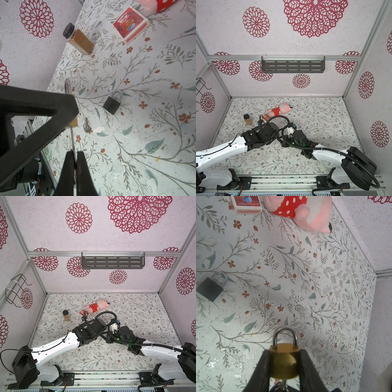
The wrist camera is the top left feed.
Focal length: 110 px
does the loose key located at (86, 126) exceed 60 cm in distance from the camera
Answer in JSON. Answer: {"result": false}
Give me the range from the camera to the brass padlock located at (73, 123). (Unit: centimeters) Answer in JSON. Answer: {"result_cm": 8}
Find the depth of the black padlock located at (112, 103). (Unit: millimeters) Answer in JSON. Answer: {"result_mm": 254}
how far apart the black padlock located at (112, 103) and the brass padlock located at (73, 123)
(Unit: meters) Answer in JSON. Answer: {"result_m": 0.18}
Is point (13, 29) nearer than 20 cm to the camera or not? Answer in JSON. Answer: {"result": false}
